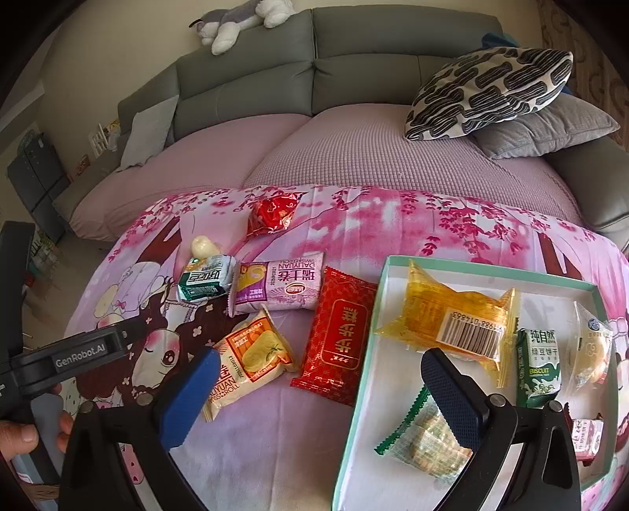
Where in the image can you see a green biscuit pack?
[538, 366]

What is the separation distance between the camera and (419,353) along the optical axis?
186 mm

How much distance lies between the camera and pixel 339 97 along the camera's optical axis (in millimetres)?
695

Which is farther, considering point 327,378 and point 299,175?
point 299,175

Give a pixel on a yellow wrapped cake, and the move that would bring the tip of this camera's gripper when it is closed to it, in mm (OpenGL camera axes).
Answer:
[444,314], offset (80, 13, -11)

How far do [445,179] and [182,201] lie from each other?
494 millimetres

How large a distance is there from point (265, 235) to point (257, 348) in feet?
0.56

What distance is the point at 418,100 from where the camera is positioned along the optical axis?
0.39m

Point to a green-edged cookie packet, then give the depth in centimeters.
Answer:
(416, 440), 12.8 centimeters

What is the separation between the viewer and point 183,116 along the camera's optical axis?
860 mm

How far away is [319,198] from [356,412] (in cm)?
28.4

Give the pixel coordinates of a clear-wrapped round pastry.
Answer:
[591, 350]

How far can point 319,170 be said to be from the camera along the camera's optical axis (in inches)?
16.09

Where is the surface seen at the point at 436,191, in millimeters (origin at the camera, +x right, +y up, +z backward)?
(182, 134, -327)

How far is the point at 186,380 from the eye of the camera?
0.08m

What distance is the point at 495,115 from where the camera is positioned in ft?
0.91

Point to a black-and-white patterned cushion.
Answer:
(488, 90)

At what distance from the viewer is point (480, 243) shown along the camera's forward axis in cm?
24.2

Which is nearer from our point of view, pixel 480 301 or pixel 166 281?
pixel 480 301

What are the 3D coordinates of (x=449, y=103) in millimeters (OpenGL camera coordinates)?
(247, 330, -318)

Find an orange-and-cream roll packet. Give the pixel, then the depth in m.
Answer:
(251,353), 0.187 m

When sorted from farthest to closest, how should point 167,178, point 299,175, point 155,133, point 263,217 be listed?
point 155,133 > point 167,178 > point 299,175 > point 263,217
